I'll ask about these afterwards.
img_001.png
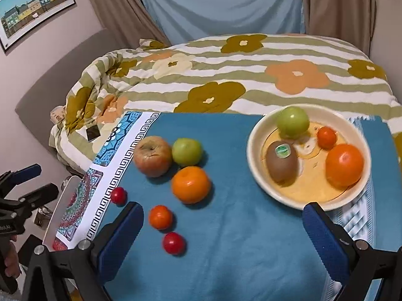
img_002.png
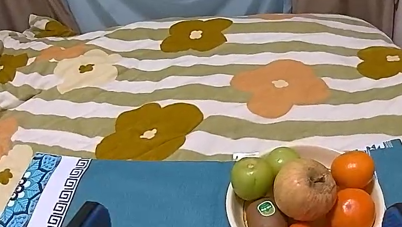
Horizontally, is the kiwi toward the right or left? Right
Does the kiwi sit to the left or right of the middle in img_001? Right
